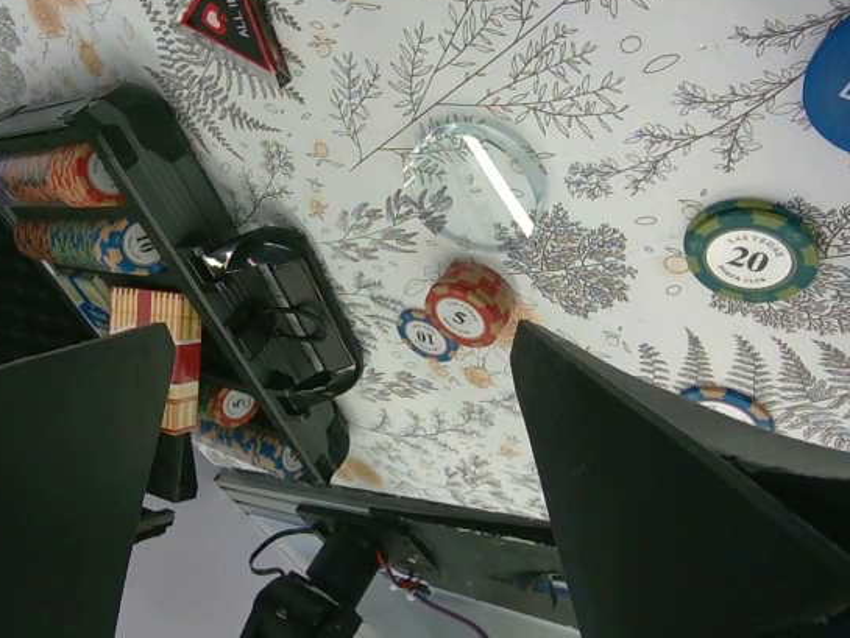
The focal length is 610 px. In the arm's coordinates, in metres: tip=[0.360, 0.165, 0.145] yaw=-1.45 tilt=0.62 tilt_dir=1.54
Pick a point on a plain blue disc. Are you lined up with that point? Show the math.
Plain blue disc: pixel (827, 77)
Spot straight below the gripper: (545, 102)
Error right in the picture: about 0.076 m
Error up in the picture: about 0.035 m
Picture right, in the arm's axes = (cos(yaw), sin(yaw)) = (cos(-1.45), sin(-1.45)) = (0.121, -0.993)
Picture up, in the arm's axes = (-sin(yaw), cos(yaw)) = (0.993, 0.121)
Move = error right * picture right + error up * picture up = 0.076 * (0.121, -0.993) + 0.035 * (0.993, 0.121) = (0.044, -0.071) m
New position = tip + move = (0.360, 0.165) + (0.044, -0.071) = (0.404, 0.094) m
Length of the move = sqrt(0.044^2 + (-0.071)^2) = 0.084 m
Lined up (within 0.02 m)? 0.084 >= 0.02, so no
